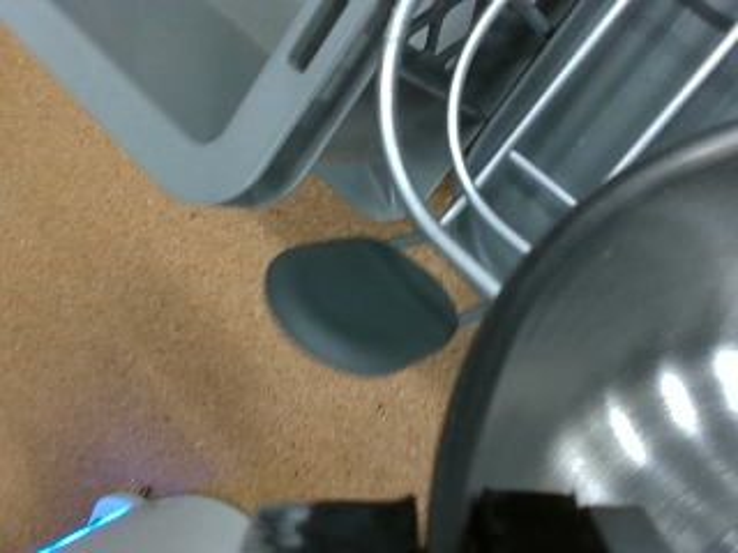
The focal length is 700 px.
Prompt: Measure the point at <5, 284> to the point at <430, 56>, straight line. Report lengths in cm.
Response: About 35.6 centimetres, straight-line.

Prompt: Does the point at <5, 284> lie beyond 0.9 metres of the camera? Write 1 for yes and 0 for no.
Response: 0

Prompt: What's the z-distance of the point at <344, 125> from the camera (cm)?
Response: Looks like 19.5 centimetres.

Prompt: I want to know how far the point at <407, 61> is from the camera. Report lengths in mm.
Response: 208 millimetres from the camera.

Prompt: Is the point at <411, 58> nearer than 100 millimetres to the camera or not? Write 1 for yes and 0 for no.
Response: 0

